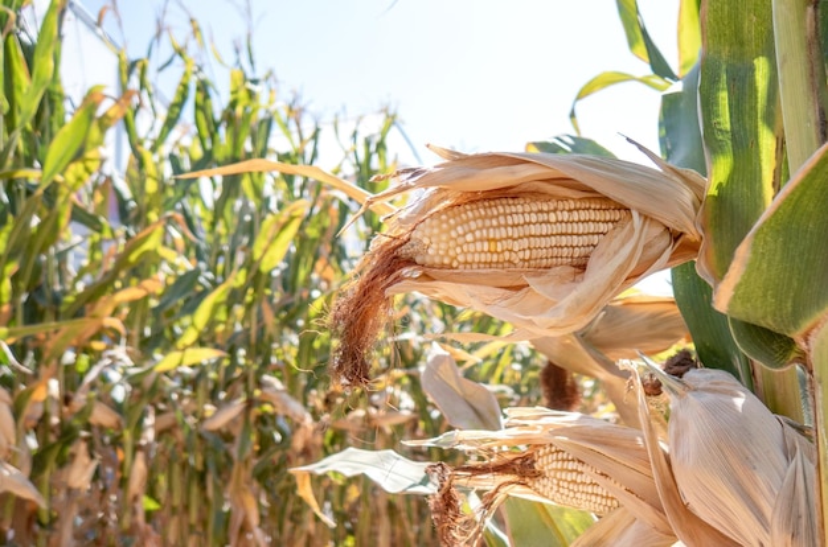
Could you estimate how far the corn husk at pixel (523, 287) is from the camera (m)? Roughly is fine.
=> about 0.83 m
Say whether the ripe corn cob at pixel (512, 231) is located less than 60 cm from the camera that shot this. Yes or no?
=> no
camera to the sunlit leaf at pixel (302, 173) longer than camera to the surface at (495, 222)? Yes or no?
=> yes
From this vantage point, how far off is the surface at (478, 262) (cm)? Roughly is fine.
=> about 82 cm
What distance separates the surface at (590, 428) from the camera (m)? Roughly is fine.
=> about 0.89 m
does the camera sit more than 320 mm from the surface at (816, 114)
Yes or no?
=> yes
